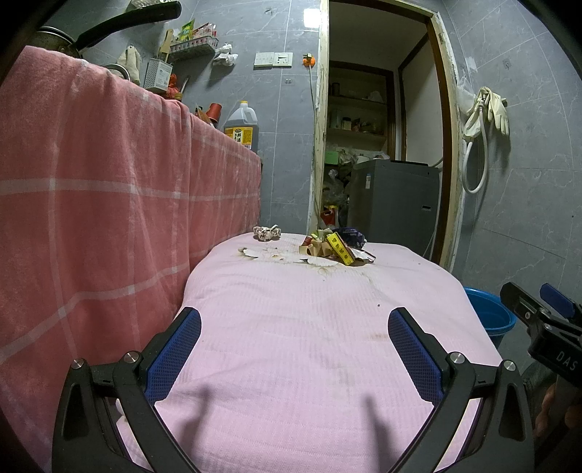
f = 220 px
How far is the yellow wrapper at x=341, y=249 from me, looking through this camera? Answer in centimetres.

35.1

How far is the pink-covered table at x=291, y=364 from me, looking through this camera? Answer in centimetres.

15.5

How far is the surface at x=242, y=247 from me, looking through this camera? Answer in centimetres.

42.1

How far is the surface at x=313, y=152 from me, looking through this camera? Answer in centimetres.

85.9

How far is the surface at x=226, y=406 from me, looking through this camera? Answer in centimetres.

11.1

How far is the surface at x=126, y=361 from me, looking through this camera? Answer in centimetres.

5.8

